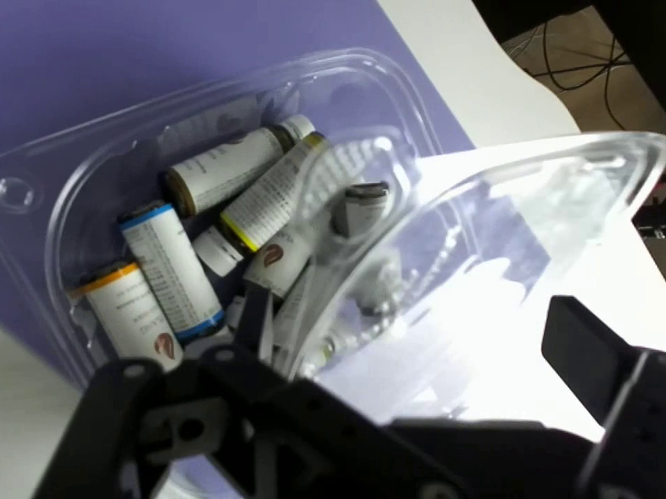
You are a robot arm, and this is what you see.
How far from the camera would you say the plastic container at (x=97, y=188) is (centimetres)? 22.3 centimetres.
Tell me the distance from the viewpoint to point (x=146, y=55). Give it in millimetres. 236 millimetres.
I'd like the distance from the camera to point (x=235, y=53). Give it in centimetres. 25.7 centimetres.
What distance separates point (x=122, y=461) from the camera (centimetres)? 8.2 centimetres.
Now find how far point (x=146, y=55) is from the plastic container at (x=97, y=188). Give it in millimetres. 67 millimetres.
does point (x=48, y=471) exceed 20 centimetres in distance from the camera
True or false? False.
